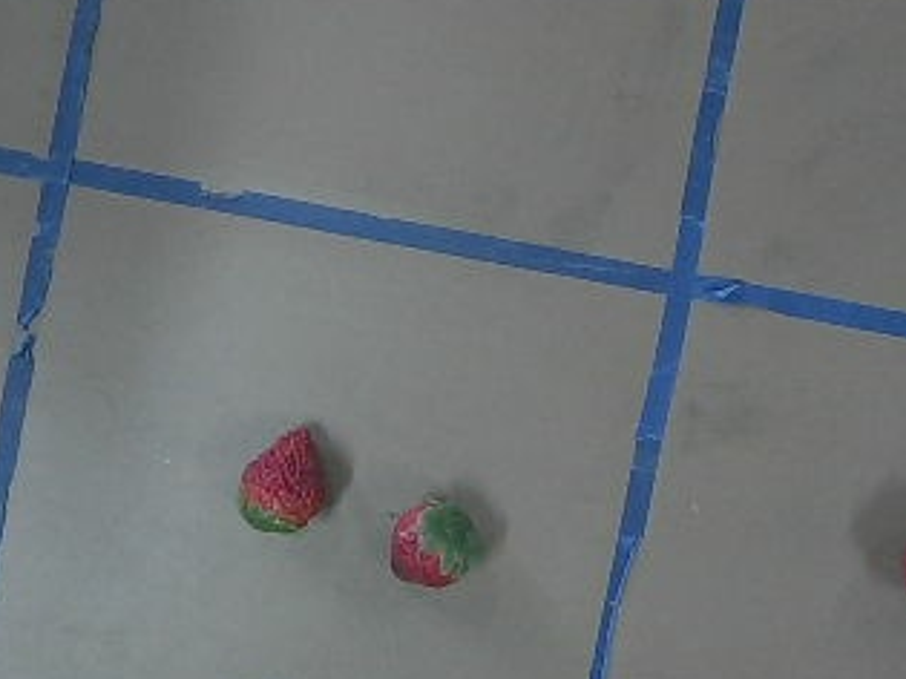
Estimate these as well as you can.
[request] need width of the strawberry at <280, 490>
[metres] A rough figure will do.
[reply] 0.03
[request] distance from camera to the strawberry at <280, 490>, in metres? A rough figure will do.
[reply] 0.50
